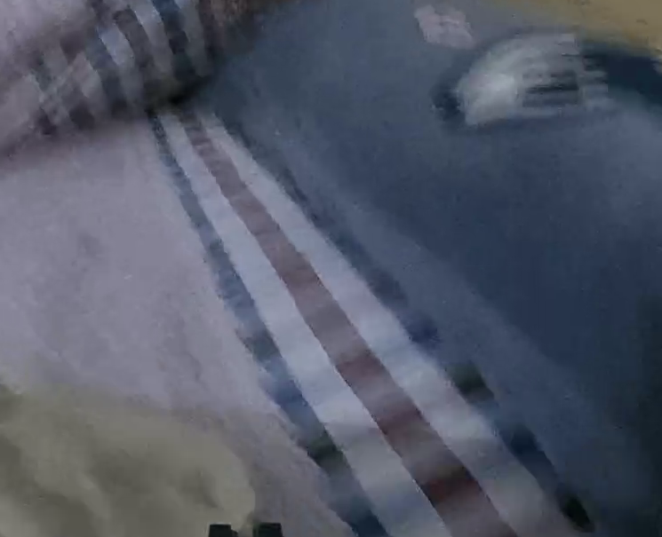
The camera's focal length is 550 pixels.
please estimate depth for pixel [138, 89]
64.7cm
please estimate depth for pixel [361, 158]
39.8cm
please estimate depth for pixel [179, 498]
21.3cm
